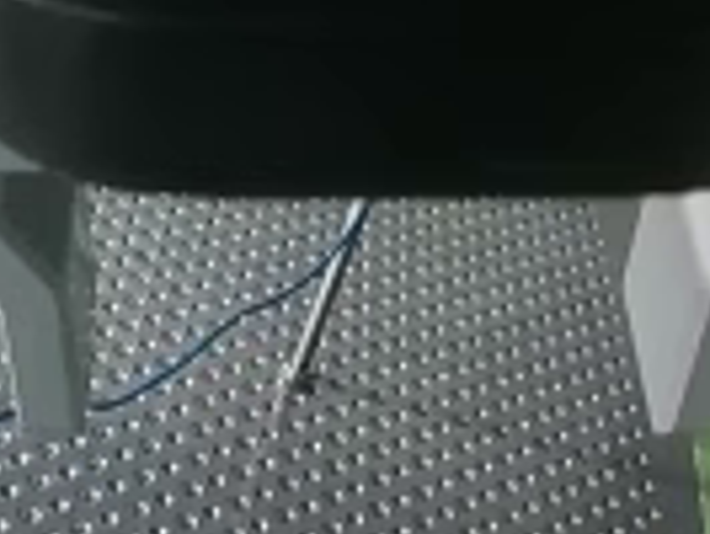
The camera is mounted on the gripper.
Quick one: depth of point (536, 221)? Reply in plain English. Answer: The camera is 93.9 cm from point (536, 221).
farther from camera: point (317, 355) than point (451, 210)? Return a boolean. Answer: False
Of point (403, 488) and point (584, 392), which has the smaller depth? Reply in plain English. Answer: Point (403, 488) is nearer the lens.
